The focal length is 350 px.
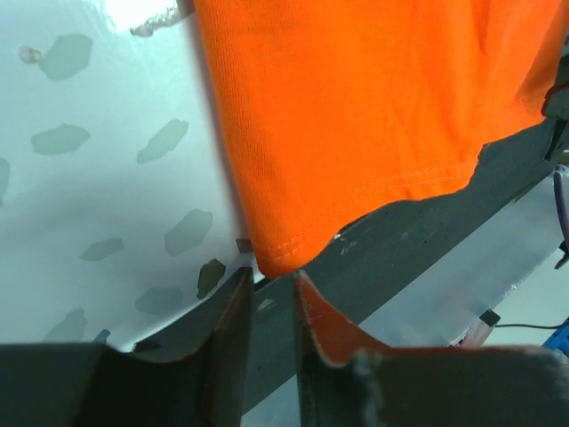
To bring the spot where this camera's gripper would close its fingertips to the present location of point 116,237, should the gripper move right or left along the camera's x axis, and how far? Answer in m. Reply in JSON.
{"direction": "left", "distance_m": 0.043}

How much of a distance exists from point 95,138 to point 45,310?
0.06m

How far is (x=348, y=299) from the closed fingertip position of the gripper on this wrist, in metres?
0.09

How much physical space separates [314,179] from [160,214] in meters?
0.05

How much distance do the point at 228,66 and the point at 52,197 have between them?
0.06 meters

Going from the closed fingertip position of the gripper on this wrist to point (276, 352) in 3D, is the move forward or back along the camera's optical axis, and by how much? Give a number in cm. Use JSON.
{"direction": "forward", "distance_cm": 5.2}

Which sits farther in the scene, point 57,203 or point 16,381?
point 57,203

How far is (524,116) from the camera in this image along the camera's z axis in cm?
19.9

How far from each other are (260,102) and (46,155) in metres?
0.05

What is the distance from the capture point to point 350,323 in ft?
0.29

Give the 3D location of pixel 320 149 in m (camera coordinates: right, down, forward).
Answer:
(0.010, -0.023, 0.120)

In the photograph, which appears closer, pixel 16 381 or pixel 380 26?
pixel 16 381

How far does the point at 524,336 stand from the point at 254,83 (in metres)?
0.87

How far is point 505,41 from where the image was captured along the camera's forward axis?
0.13 m

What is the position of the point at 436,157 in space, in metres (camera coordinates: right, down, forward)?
(0.065, -0.026, 0.153)

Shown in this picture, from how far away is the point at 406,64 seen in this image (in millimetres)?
122

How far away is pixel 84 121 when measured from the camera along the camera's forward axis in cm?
8.0

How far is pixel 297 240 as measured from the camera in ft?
0.43

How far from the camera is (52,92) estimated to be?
73 millimetres

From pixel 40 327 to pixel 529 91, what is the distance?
25.0cm

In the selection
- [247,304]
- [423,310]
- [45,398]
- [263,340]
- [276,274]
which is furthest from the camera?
[423,310]

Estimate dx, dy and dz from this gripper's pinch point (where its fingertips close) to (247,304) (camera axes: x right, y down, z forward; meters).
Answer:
(-0.005, 0.003, -0.041)

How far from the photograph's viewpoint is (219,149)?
10.7 cm

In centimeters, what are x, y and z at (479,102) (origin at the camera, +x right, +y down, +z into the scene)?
(7.8, -4.7, 14.2)

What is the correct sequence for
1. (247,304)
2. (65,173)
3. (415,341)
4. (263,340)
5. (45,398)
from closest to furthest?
1. (45,398)
2. (65,173)
3. (247,304)
4. (263,340)
5. (415,341)

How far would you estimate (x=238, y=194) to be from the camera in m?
0.12

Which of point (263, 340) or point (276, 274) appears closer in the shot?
point (276, 274)
